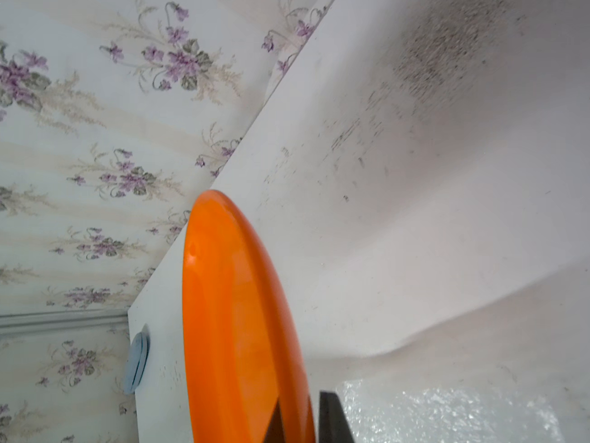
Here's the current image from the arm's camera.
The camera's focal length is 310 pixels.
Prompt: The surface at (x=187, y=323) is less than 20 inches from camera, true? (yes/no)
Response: Yes.

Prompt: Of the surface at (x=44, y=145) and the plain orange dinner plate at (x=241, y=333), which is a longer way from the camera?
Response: The surface at (x=44, y=145).

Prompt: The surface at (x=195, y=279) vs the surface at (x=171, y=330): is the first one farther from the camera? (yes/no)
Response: No.

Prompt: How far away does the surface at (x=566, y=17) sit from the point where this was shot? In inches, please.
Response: 8.4 inches.

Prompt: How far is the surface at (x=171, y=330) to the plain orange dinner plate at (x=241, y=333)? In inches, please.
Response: 22.5 inches.

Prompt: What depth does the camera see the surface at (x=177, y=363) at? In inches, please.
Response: 24.2 inches.

